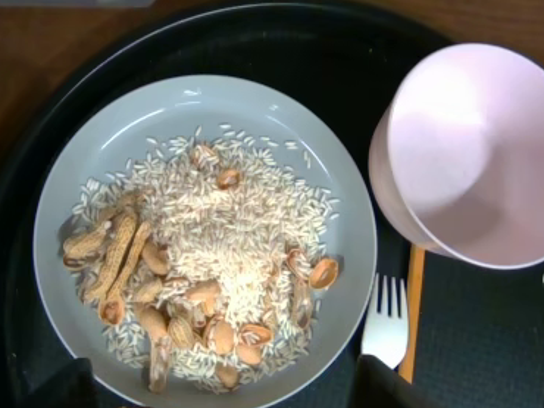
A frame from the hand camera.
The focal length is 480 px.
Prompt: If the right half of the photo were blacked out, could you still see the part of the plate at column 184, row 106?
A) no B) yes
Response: B

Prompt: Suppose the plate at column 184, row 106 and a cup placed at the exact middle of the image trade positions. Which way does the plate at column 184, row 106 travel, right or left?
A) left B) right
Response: B

